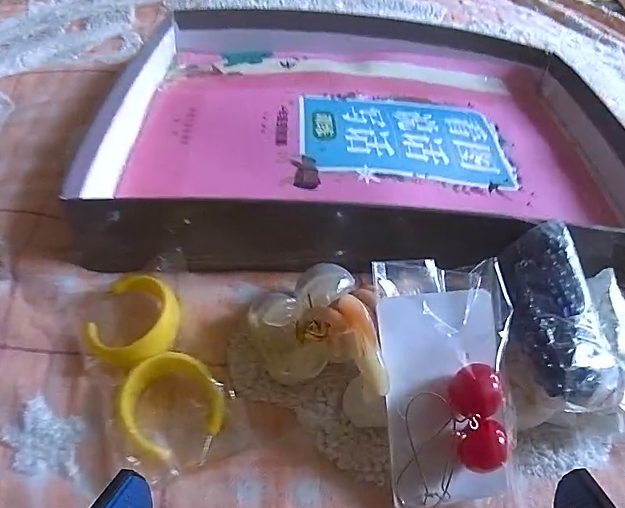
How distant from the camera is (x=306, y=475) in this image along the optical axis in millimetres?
149

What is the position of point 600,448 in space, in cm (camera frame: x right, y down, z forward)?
(11.5, 7.4, 16.1)

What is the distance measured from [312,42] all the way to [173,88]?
4.38 inches

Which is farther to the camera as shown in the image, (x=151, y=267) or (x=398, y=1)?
(x=398, y=1)

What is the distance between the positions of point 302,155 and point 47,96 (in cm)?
19.9

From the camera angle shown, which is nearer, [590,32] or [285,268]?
[285,268]

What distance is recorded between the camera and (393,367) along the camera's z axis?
14.4 cm

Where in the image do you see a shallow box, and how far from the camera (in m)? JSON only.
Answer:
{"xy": [375, 239], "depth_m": 0.194}

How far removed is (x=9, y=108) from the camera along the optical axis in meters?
0.295

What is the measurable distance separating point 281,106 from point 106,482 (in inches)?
8.95

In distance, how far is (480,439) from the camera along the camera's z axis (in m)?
0.132

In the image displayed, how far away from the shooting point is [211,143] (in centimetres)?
26.3

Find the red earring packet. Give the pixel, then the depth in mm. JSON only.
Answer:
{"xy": [441, 393], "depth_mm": 141}

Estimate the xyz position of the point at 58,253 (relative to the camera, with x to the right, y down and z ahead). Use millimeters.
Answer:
(-112, -4, 199)

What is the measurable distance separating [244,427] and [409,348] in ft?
0.205

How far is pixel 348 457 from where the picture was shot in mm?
154

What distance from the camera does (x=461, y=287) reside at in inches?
6.29

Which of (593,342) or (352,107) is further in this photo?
(352,107)

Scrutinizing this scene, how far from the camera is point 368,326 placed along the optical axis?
0.481ft
